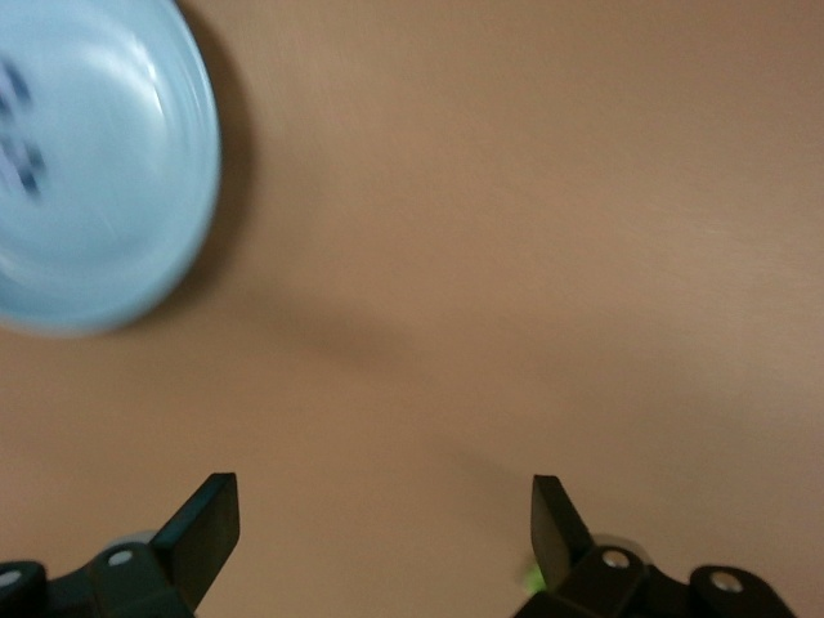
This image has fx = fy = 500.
What distance along the pointing axis separates the jaws from the round shallow blue plate at (x=110, y=134)? Report lengths in centimetres.
11.1
How far apart sideways are the gripper tips and the round shallow blue plate at (x=110, y=134), and in what direction? Report lengths in centimetres.
left: 15.2
In the robot's wrist image, does the tool tip move up or down to aim at the round shallow blue plate at (x=110, y=134)?
up
